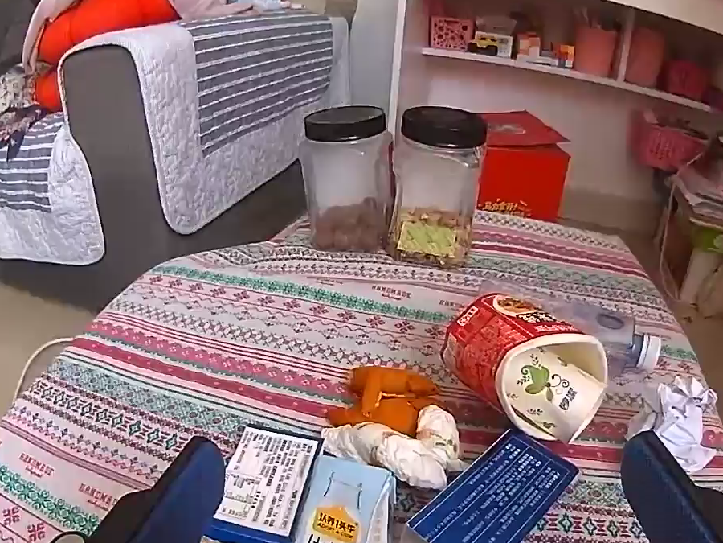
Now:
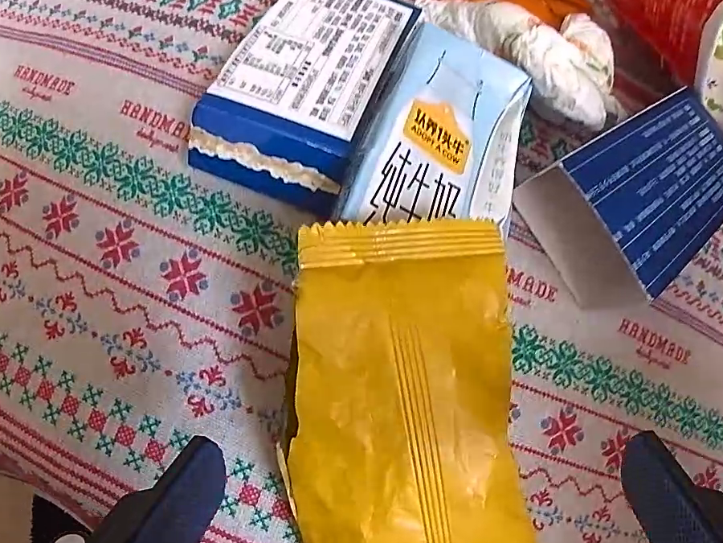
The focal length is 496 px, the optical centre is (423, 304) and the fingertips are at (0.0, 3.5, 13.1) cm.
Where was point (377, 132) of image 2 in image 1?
[299, 529]
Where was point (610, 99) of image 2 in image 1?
[452, 461]
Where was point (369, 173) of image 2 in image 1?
out of view
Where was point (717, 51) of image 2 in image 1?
[528, 390]
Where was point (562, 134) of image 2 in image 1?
[425, 495]
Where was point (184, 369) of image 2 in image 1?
out of view
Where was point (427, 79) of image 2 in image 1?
[324, 493]
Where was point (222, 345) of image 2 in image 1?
out of view
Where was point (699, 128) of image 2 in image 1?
[519, 457]
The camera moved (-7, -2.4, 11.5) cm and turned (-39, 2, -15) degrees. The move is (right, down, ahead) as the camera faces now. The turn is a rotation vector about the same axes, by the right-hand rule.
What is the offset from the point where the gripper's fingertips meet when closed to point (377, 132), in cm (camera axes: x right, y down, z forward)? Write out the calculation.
Match in image 1: (299, 529)
Lens distortion: too large to triangulate
Depth: about 14.5 cm
Right of the camera: about -1.4 cm
Down from the camera: about -5.2 cm
From the fingertips = (right, down, depth) - fingertips = (-1.4, -5.2, 14.5) - (0.0, 3.5, 13.1) = (-1.4, -8.7, 1.4) cm
If I closed now, would that point be between the fingertips? no
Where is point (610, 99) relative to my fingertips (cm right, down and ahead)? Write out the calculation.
Match in image 1: (452, 461)
Lens distortion: too large to triangulate
Depth: about 19.1 cm
Right of the camera: about 8.1 cm
Down from the camera: about -8.9 cm
From the fingertips = (right, down, depth) - fingertips = (8.1, -8.9, 19.1) - (0.0, 3.5, 13.1) = (8.1, -12.4, 6.0) cm
If I closed now, would that point be between the fingertips? no
